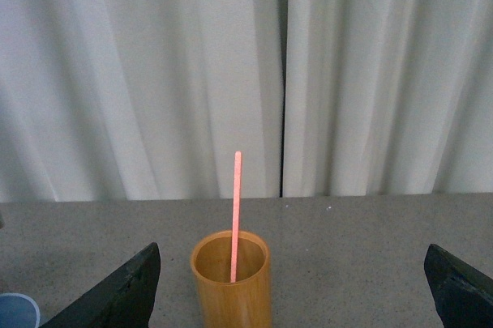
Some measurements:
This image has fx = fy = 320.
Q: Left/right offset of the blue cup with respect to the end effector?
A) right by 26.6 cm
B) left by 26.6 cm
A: B
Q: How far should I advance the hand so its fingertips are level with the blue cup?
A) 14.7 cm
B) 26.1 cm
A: A
